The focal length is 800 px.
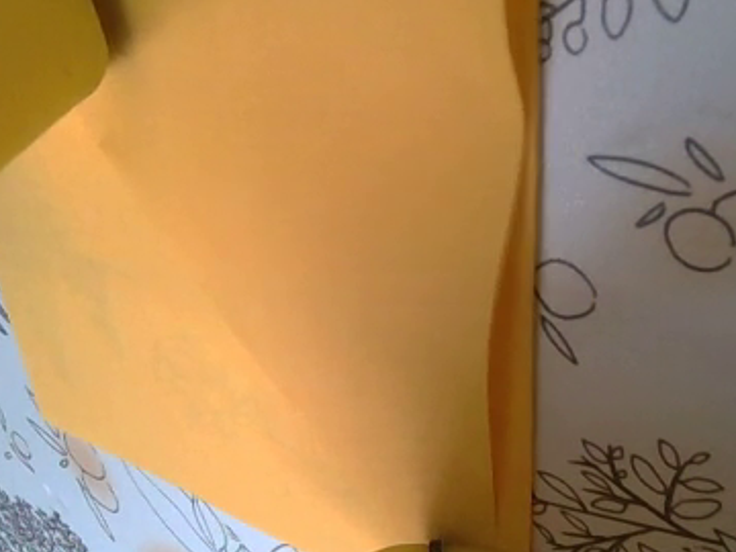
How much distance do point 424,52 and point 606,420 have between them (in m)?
0.035

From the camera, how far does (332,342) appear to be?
3.41 inches

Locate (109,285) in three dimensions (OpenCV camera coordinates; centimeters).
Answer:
(-3.5, 0.1, 11.1)

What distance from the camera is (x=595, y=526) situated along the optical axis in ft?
0.246

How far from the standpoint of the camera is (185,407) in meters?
0.113

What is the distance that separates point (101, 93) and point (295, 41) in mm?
31

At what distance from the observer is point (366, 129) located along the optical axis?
0.070m

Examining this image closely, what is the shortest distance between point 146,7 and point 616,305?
5.4cm

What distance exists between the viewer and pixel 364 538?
100 mm

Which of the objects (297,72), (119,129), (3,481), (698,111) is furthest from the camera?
(3,481)

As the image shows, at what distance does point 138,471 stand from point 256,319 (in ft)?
0.175

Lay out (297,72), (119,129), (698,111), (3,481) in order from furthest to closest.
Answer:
1. (3,481)
2. (119,129)
3. (297,72)
4. (698,111)

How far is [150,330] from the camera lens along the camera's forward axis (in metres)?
0.110

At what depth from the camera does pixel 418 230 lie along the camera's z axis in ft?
0.236

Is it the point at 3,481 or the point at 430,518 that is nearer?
the point at 430,518

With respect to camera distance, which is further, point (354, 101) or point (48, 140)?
point (48, 140)

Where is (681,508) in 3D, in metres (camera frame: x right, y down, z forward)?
(0.027, 0.020, 0.068)

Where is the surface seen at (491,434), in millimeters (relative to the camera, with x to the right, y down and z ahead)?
(12, 16, 78)

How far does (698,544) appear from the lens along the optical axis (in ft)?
0.225

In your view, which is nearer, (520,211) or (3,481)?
(520,211)

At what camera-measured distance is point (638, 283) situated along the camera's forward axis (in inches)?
2.40

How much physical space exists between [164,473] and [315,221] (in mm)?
65
